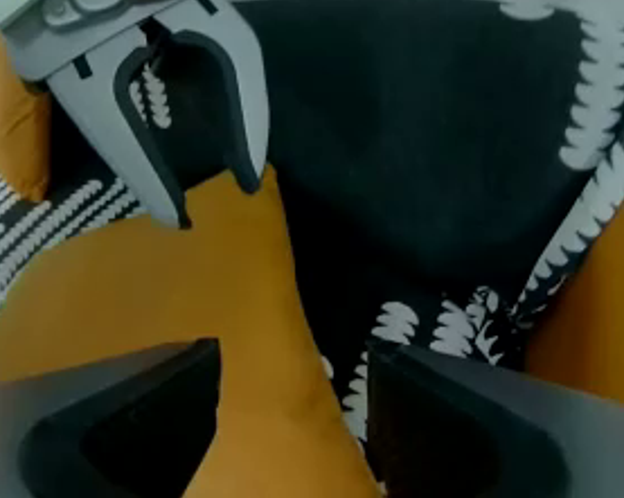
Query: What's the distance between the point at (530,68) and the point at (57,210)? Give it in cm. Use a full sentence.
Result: The point at (530,68) and the point at (57,210) are 79.5 cm apart.
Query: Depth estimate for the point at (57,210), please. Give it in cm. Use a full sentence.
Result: The point at (57,210) sits 59.1 cm from the camera.
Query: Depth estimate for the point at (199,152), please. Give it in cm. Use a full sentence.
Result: The camera depth at the point at (199,152) is 46.8 cm.
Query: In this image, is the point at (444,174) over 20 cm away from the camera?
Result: Yep
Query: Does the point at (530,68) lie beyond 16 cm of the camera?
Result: Yep
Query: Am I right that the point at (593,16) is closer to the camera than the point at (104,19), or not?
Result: Nope
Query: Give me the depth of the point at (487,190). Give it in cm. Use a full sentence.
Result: The camera depth at the point at (487,190) is 29.7 cm.
